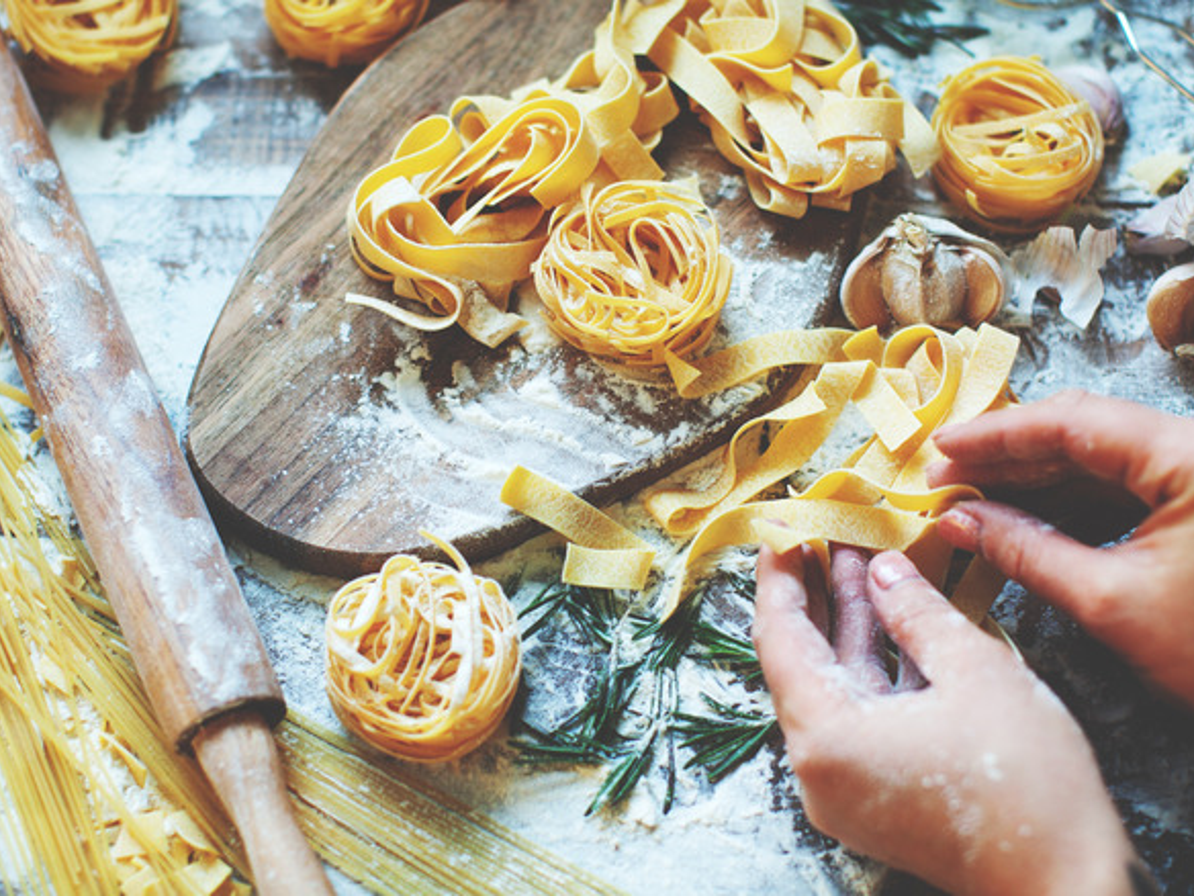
Operator: Looking at the yellow pasta dough at 422,657, how wide is it?
1: 2.1 inches 2: 3.0 inches
Robot: 1
